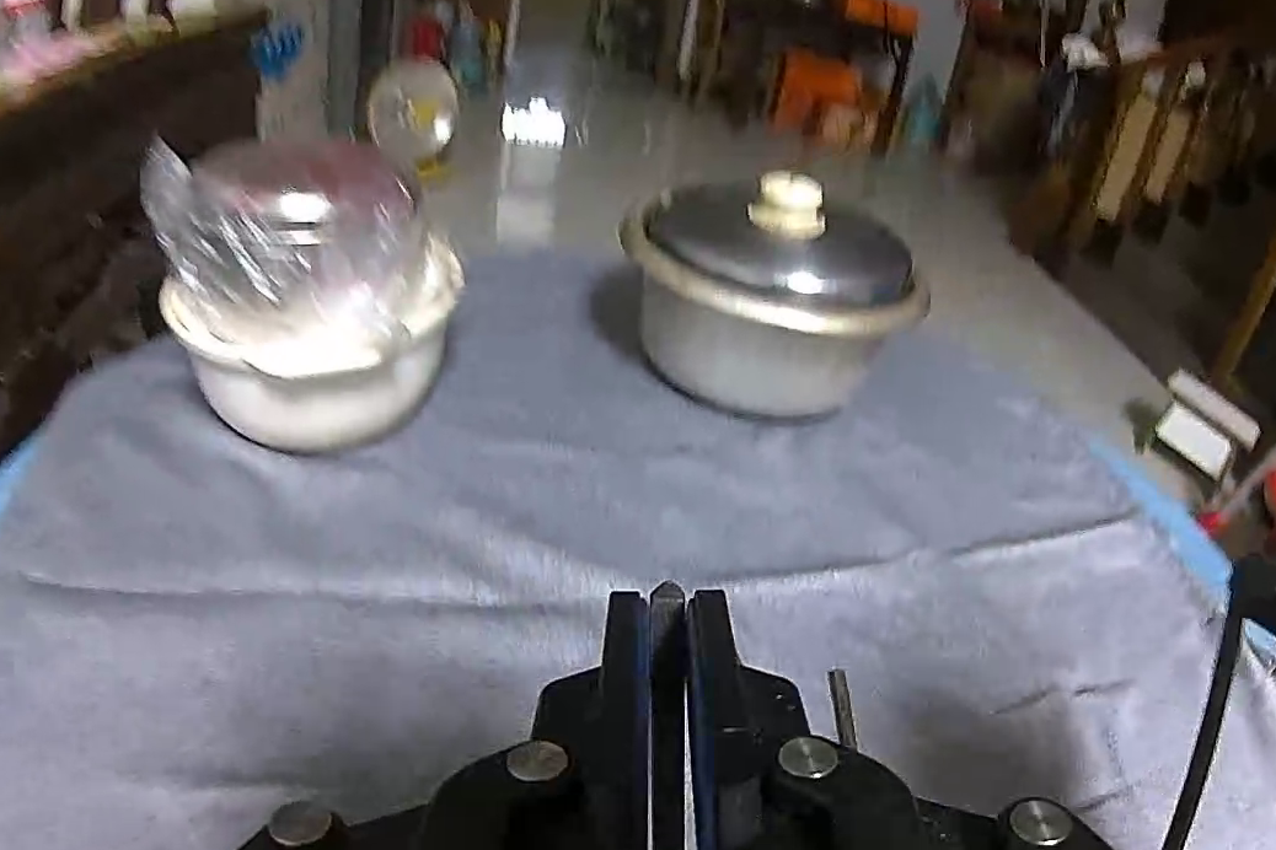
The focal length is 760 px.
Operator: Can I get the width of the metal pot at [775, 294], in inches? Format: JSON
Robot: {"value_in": 7.7}
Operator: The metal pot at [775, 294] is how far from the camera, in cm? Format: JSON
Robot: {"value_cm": 45.8}
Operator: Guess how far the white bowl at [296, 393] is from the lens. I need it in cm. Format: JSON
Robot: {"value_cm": 37.2}
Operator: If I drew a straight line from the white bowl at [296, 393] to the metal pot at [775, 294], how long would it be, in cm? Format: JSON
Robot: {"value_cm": 28.6}
